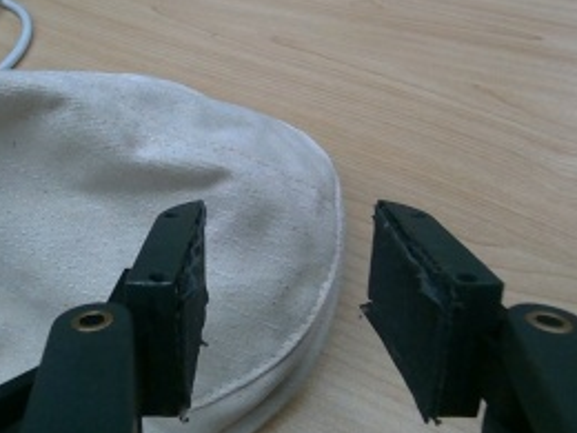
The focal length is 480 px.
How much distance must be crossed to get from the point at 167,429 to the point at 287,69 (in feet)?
0.630

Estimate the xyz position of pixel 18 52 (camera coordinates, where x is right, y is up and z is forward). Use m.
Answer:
(-0.161, 0.098, 0.272)

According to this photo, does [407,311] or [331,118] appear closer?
[407,311]

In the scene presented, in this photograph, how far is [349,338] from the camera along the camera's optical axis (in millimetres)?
172

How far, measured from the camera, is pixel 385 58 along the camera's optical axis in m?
0.270

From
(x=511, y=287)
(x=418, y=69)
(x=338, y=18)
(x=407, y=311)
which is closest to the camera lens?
(x=407, y=311)

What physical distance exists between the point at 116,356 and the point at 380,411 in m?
0.119

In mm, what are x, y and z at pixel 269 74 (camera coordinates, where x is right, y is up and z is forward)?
(-11, 78, 263)

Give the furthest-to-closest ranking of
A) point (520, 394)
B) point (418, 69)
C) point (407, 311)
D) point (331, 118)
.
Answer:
1. point (418, 69)
2. point (331, 118)
3. point (407, 311)
4. point (520, 394)

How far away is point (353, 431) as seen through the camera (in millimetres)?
153

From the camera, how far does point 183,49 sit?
0.910ft

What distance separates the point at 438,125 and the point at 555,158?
0.052m

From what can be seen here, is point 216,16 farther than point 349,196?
Yes

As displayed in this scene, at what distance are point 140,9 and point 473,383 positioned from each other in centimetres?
30.6

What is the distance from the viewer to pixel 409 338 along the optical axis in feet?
0.284

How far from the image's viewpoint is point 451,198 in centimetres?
21.0

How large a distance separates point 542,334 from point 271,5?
0.936ft

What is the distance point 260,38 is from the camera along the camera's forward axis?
0.283 m

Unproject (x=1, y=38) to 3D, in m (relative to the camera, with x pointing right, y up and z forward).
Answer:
(-0.183, 0.113, 0.289)

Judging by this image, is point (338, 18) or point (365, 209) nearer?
point (365, 209)

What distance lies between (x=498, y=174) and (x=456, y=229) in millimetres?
39

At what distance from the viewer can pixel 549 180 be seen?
216mm

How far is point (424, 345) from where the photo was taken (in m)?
0.081
